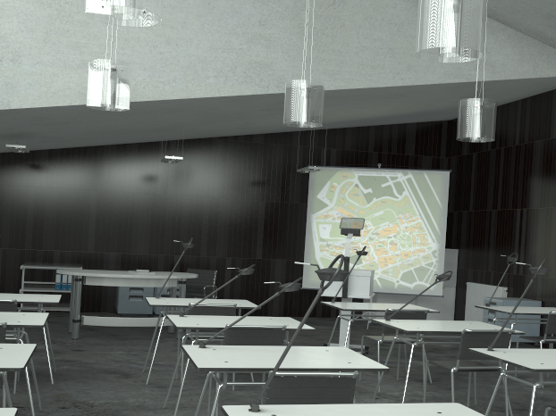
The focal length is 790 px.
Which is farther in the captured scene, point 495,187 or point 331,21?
point 495,187

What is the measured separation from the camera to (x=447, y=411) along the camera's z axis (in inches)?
109

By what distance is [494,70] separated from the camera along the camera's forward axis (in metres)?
8.55

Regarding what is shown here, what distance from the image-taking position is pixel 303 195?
1218cm

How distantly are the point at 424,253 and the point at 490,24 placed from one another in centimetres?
368

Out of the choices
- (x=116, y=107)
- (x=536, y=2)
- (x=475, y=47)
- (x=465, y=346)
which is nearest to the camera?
(x=475, y=47)

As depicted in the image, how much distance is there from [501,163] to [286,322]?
258 inches

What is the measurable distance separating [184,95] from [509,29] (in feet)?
11.9

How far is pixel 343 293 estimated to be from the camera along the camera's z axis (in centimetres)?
805

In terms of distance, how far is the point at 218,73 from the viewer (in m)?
7.86

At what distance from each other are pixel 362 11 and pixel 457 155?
4762 millimetres

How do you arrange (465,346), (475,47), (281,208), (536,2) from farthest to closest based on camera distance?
1. (281,208)
2. (536,2)
3. (465,346)
4. (475,47)

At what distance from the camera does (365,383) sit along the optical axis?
22.3 ft

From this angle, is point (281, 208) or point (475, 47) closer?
point (475, 47)

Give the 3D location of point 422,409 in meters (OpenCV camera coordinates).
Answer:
(0.52, 0.72, 2.79)

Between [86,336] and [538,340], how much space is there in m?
4.91

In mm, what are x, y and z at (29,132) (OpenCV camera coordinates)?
(-2846, -859, 9253)

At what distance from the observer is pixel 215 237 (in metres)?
11.8

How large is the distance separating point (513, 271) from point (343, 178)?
107 inches

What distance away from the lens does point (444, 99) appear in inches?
389

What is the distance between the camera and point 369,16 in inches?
326

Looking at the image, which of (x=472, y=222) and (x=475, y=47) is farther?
(x=472, y=222)

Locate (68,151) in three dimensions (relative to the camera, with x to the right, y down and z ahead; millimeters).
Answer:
(-2963, -797, 11407)
